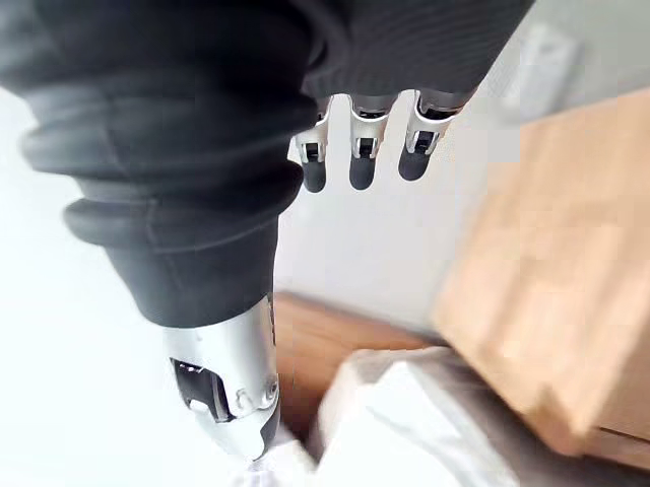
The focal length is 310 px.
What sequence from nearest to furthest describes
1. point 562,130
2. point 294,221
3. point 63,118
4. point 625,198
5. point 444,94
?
point 63,118 < point 444,94 < point 625,198 < point 562,130 < point 294,221

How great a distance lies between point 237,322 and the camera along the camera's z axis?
0.234 ft

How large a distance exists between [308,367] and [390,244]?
313 millimetres

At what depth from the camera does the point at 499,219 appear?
20.64 inches

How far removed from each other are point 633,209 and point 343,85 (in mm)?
401

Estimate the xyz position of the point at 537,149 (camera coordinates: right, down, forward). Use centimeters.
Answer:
(34.6, -16.5, 47.8)

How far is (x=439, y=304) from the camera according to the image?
2.071 feet

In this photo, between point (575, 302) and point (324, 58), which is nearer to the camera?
point (324, 58)

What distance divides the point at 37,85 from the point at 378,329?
652mm

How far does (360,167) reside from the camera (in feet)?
0.594

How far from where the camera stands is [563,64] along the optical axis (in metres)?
0.600

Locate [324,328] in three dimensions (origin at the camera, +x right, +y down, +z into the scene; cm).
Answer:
(1.5, 14.9, 62.0)

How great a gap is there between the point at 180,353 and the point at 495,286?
0.528 m

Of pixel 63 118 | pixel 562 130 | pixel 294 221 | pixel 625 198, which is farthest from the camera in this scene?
pixel 294 221

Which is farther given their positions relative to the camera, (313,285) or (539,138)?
(313,285)

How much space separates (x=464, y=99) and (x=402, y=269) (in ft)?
1.897

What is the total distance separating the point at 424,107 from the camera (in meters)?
0.123

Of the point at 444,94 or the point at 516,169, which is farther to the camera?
the point at 516,169

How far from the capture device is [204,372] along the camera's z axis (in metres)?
0.074

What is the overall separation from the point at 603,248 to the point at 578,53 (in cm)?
51.7

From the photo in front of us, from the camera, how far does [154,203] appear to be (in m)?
0.052

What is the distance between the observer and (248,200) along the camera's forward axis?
58 millimetres

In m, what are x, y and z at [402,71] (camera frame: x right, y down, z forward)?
(0.021, -0.044, 0.073)
